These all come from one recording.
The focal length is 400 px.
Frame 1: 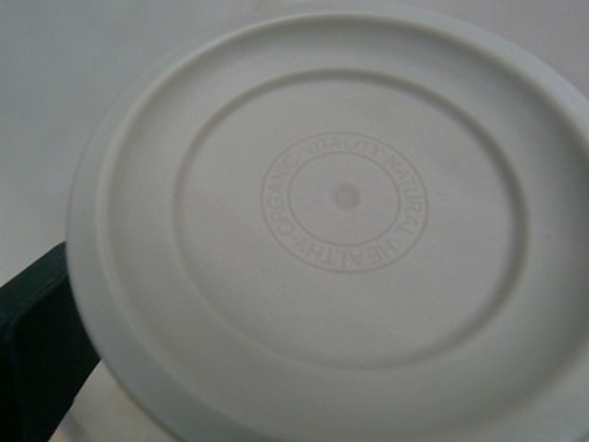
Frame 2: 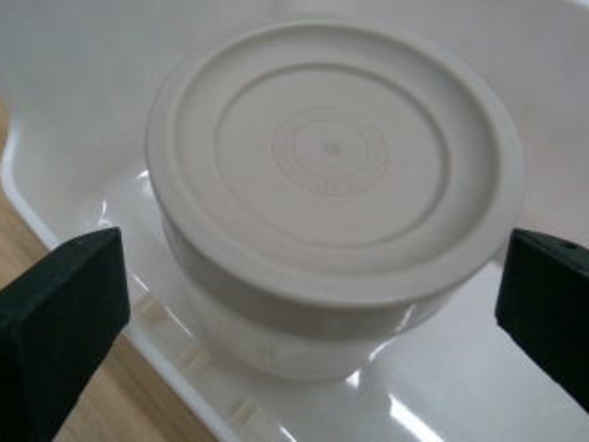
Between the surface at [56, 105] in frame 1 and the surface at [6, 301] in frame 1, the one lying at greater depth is the surface at [56, 105] in frame 1.
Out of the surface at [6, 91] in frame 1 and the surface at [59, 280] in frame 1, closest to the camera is the surface at [59, 280] in frame 1.
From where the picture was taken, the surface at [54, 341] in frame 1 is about 6.3 cm away.
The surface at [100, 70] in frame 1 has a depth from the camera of 12.1 cm.
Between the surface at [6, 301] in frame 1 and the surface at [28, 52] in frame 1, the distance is 7.6 cm.
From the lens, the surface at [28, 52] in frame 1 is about 10.1 cm away.
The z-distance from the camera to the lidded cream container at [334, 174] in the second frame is 8.6 cm.
